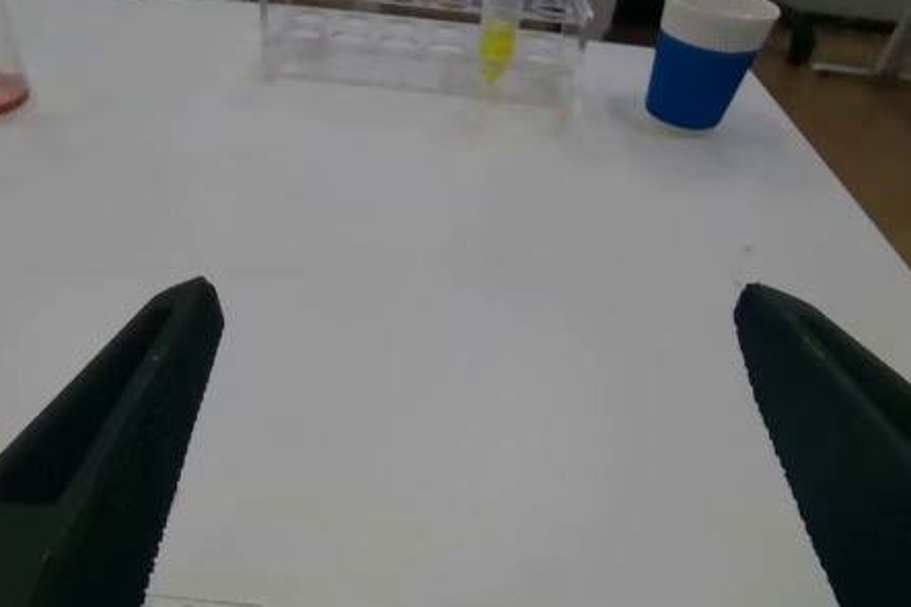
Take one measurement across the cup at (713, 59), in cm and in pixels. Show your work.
Real span ≈ 6.3 cm
Edge pixels: (657, 48), (748, 66)
Span in pixels = √((748 - 657)² + (66 - 48)²) = 93 px
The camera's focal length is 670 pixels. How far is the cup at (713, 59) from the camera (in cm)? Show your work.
Depth = focal length · real span / span in pixels = 670 · 6.3 / 93 = 45.4 cm
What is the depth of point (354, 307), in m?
0.33
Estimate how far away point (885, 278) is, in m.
0.39
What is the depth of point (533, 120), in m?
0.50
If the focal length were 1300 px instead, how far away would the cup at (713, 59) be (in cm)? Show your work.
Depth = focal length · real span / span in pixels = 1300 · 6.3 / 93 = 88.1 cm
